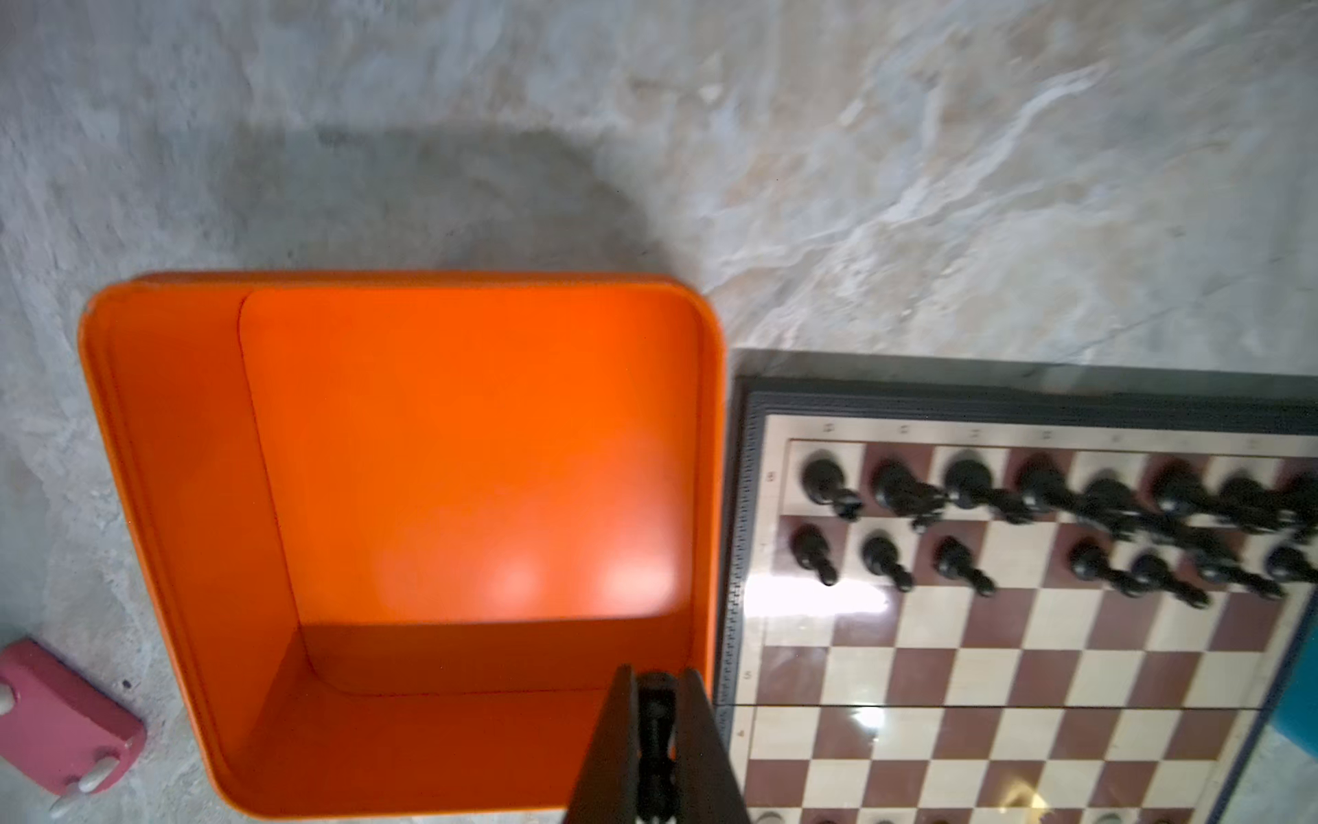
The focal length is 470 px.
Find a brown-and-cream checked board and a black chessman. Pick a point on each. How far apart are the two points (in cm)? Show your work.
Brown-and-cream checked board: pixel (1054, 702), depth ≈ 22.8 cm
Black chessman: pixel (821, 476), depth ≈ 18.8 cm
Gap in the image plane ≈ 17.0 cm
Depth gap = 22.8 - 18.8 = 4.0 cm
Straight-line distance = √(gap in the image plane² + depth gap²) = √(17.0² + 4.0²) = 17.5 cm
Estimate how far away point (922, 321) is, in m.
0.195
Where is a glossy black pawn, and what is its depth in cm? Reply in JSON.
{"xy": [954, 562], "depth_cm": 19.8}
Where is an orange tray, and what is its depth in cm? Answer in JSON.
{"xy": [414, 465], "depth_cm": 19.8}
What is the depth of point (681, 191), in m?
0.179
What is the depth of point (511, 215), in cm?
17.8
